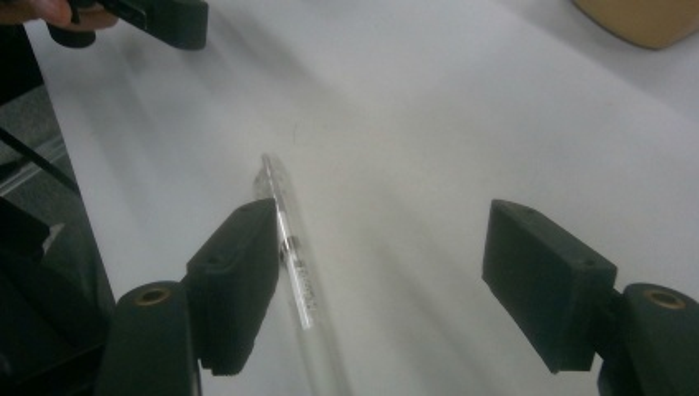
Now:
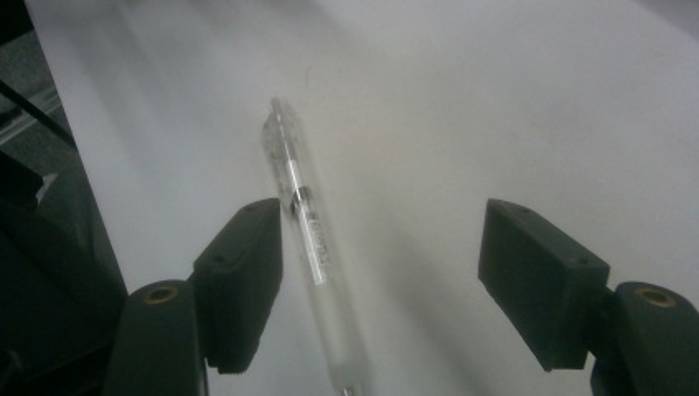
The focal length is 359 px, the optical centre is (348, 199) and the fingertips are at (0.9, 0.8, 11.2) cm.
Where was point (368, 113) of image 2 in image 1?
[351, 163]
